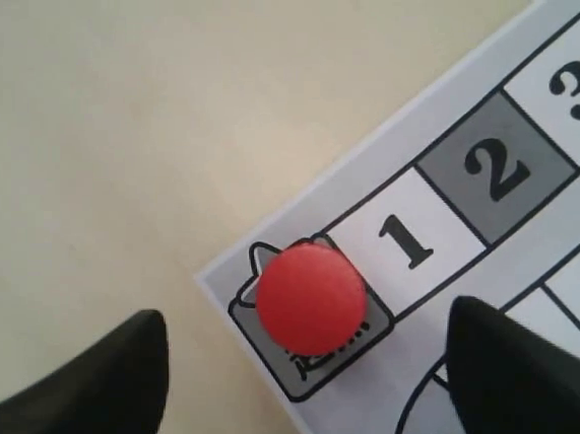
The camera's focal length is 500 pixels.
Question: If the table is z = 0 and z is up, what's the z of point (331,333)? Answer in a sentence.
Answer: Measured up from the table, point (331,333) is at 5.6 centimetres.

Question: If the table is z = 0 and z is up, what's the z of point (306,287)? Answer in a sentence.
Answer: Measured up from the table, point (306,287) is at 5.6 centimetres.

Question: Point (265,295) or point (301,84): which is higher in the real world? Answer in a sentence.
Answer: Of point (265,295) and point (301,84), point (265,295) is higher.

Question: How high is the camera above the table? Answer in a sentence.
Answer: The lens's height over the table is 20.7 centimetres.

